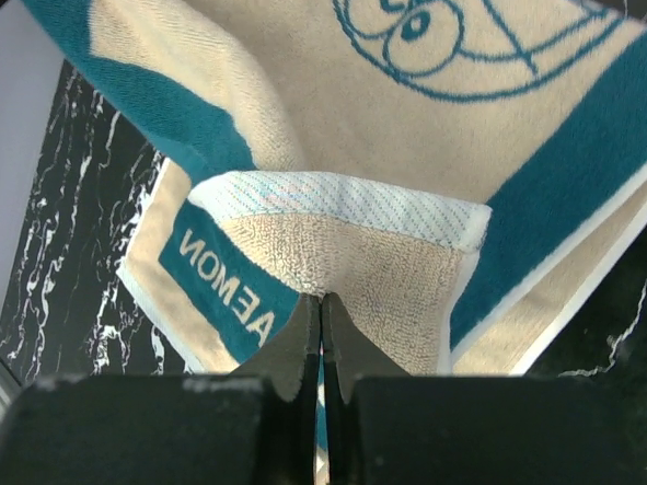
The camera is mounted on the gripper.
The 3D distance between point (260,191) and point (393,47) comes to 199mm.
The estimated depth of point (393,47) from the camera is 295mm.
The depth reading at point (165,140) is 221mm.
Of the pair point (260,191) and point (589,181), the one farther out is point (589,181).
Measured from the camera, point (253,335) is 340mm away.
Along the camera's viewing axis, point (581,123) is 228mm out.
